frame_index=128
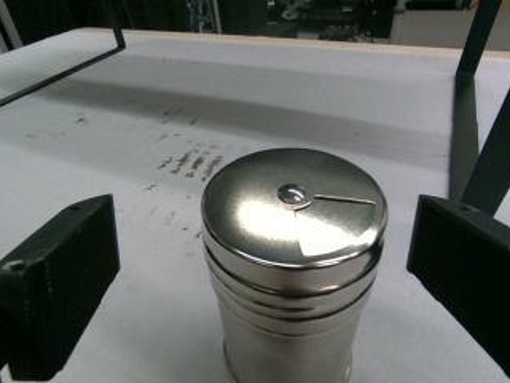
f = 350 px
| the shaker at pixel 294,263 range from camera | 6.6 cm |
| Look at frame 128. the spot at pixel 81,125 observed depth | 28.3 cm |
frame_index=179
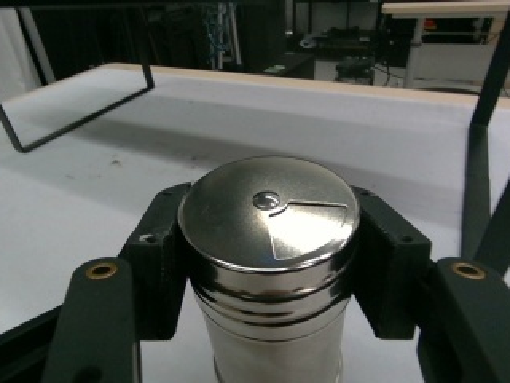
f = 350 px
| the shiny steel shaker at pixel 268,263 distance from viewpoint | 6.8 cm |
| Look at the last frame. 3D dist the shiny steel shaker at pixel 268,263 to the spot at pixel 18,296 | 19.7 cm |
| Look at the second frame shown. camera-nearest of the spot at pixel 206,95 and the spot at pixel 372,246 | the spot at pixel 372,246 |
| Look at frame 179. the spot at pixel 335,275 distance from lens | 7.3 cm |
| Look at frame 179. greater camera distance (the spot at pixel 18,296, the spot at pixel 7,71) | the spot at pixel 7,71 |
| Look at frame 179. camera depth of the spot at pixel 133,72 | 56.7 cm |
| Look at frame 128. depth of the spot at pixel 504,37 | 144.9 cm |
